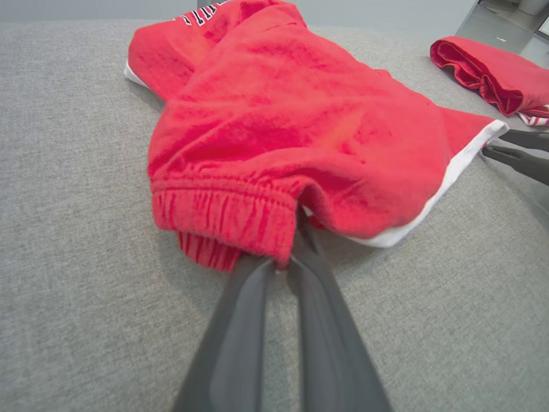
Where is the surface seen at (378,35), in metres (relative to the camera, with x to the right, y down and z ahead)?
(0.160, -0.261, 0.412)

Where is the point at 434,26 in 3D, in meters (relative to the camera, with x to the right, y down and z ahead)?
(0.553, -0.621, 0.918)

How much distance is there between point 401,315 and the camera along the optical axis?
0.468ft

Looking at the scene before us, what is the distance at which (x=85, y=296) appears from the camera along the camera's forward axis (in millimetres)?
112

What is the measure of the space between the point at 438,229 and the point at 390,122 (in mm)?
78

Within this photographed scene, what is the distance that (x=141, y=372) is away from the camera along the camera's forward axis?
0.10 m

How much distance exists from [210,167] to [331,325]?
64mm

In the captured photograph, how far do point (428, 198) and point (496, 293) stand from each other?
7.7 cm

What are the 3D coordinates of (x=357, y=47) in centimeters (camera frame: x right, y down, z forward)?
(10.7, -20.4, 34.7)

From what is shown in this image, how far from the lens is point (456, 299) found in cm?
15.7

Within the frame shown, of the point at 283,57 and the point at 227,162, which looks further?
the point at 283,57

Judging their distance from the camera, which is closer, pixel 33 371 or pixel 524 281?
pixel 33 371

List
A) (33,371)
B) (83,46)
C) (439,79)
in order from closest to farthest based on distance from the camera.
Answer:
(33,371), (83,46), (439,79)

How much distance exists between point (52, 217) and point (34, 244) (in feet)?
0.05

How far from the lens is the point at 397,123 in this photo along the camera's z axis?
0.16 m

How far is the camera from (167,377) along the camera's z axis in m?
0.10

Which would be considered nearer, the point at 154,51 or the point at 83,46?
the point at 154,51

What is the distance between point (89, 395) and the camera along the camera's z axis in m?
0.10

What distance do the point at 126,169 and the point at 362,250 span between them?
0.14 m

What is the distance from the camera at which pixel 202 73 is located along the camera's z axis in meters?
0.14

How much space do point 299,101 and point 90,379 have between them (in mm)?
146

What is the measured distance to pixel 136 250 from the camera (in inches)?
4.99

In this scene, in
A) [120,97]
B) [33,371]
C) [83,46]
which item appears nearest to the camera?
[33,371]
